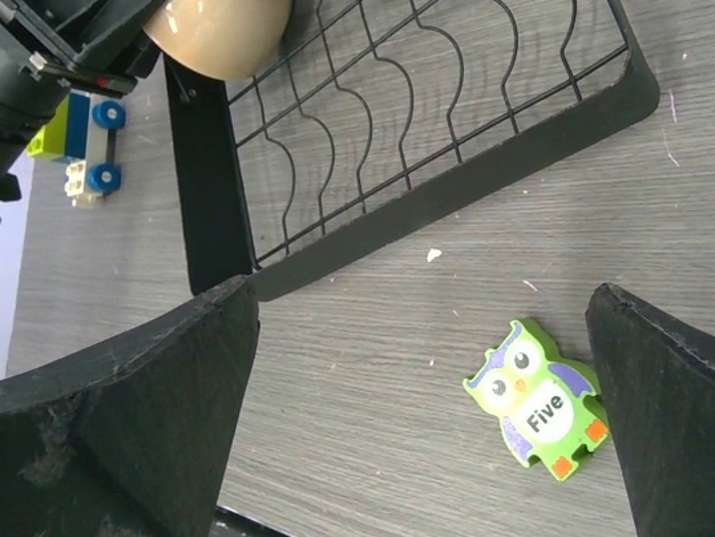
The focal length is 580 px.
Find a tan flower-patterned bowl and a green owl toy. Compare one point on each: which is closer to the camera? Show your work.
Tan flower-patterned bowl: pixel (218, 24), depth ≈ 35.5 cm
Green owl toy: pixel (536, 390), depth ≈ 27.8 cm
Depths: 27.8 < 35.5
Closer: green owl toy
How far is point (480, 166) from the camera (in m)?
0.264
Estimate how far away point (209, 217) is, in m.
0.380
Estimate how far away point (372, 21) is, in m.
0.368
